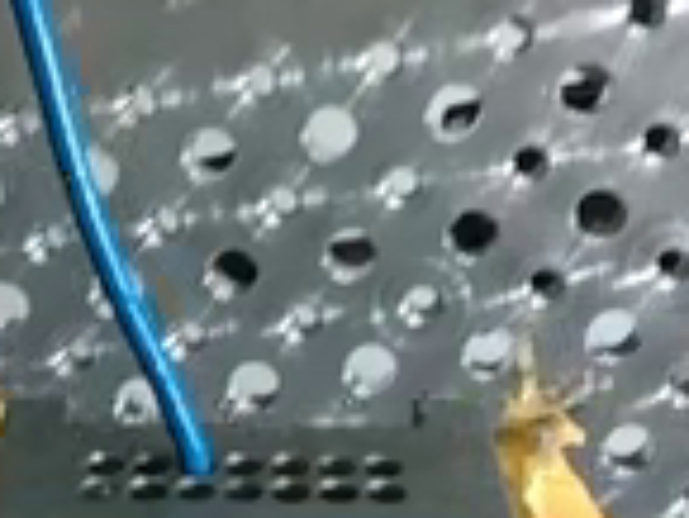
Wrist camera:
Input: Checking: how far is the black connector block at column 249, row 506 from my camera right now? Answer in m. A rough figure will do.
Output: 0.11
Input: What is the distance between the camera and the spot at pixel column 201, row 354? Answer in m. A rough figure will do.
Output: 0.24
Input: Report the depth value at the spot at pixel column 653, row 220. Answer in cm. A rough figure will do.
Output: 23
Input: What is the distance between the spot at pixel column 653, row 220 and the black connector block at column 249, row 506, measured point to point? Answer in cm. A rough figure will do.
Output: 14
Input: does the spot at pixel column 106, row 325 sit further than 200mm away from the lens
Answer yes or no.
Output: yes
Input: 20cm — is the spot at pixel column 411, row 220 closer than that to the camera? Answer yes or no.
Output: no
